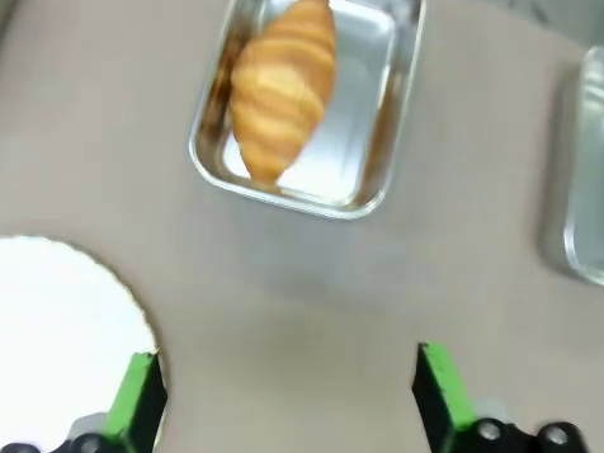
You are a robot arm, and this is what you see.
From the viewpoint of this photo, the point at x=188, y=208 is 326 millimetres away.
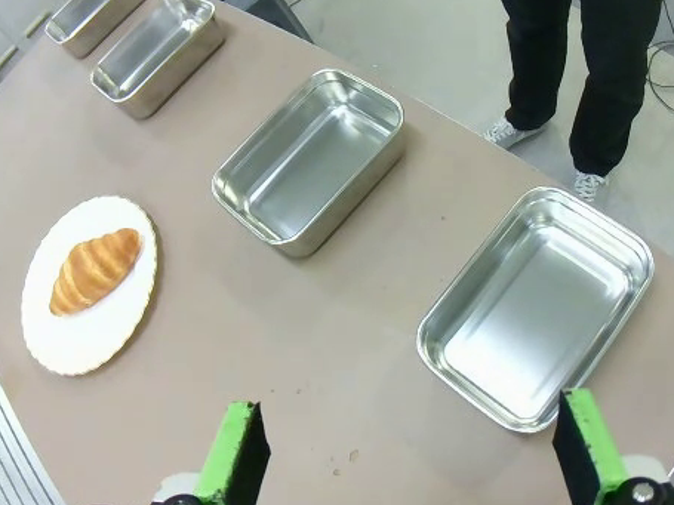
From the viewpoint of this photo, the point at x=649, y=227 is 1291 millimetres away.
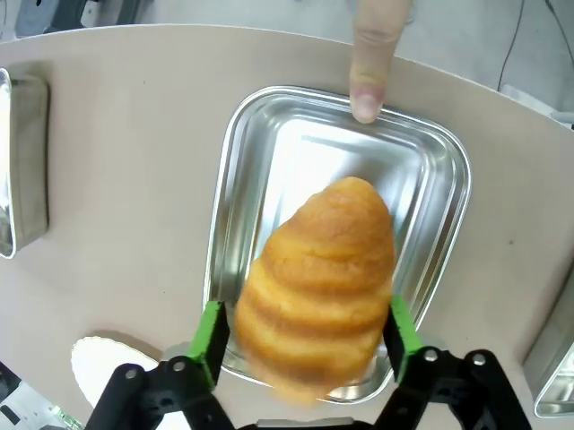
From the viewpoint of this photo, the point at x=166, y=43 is 204 millimetres away.
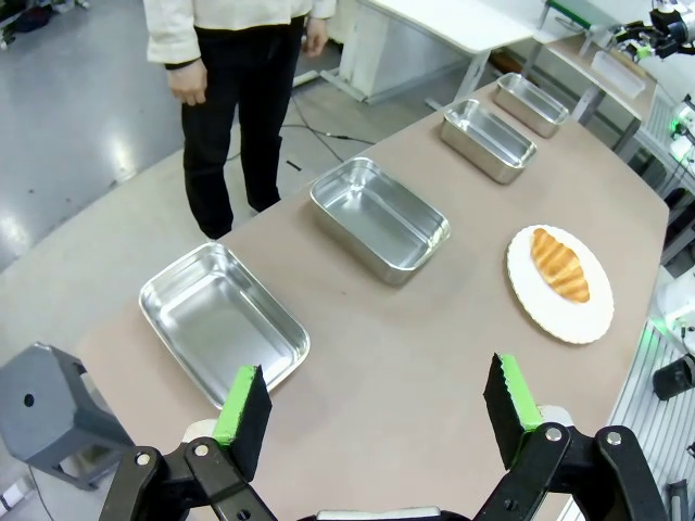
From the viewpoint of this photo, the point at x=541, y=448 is 82 millimetres away.
